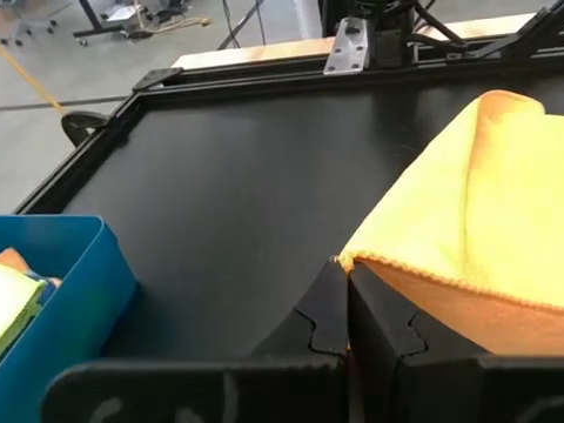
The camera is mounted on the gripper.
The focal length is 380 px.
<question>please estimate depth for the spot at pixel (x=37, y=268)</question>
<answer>35.1 centimeters</answer>
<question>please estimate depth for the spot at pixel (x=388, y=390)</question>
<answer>6.5 centimeters</answer>
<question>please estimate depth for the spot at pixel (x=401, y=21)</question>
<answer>43.8 centimeters</answer>
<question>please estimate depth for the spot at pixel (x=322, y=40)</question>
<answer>60.6 centimeters</answer>
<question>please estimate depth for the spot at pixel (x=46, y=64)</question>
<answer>397.0 centimeters</answer>
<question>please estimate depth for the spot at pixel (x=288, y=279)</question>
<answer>29.4 centimeters</answer>
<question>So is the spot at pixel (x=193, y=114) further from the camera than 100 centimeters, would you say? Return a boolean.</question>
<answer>False</answer>
